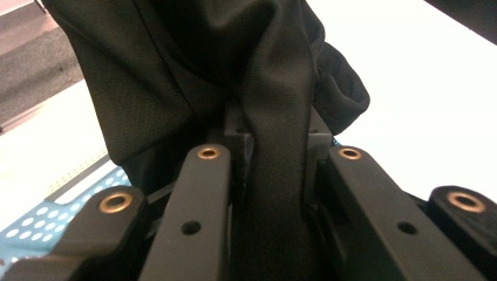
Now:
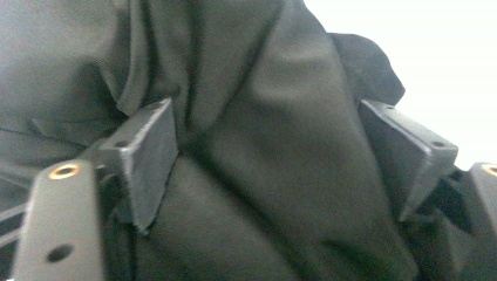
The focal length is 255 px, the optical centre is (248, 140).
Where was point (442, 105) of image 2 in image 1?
[419, 128]
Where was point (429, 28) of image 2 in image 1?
[419, 100]
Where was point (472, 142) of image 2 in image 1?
[429, 143]
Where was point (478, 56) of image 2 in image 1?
[439, 114]
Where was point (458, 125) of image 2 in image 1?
[425, 136]
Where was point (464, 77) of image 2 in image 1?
[431, 120]
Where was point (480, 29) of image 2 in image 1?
[442, 104]
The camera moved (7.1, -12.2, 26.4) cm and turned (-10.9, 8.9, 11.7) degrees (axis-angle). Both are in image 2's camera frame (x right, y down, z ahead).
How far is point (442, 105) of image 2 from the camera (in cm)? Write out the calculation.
In image 1: (419, 128)
Lens distortion: small
Corrected for the turn = (419, 128) rotated by (10.9, -8.9, -11.7) degrees = (362, 52)
Shift in x = 362 − 442 = -80 px
Pixels from centre = 362 − 248 = 114 px
Depth = (focal length × move right − pixels from centre × move ahead) ÷ shift = (255 × 7.1 − 114 × 26.4) ÷ (-80) = (1810.5 − 3009.6) ÷ (-80) = -1199.1 ÷ (-80) = 15.0 cm
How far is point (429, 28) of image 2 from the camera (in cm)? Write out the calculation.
In image 1: (419, 100)
Lens distortion: small
Corrected for the turn = (419, 100) rotated by (10.9, -8.9, -11.7) degrees = (359, 24)
Shift in x = 359 − 429 = -70 px
Pixels from centre = 359 − 248 = 111 px
Depth = (focal length × move right − pixels from centre × move ahead) ÷ shift = (255 × 7.1 − 111 × 26.4) ÷ (-70) = (1810.5 − 2930.4) ÷ (-70) = -1119.9 ÷ (-70) = 16.0 cm
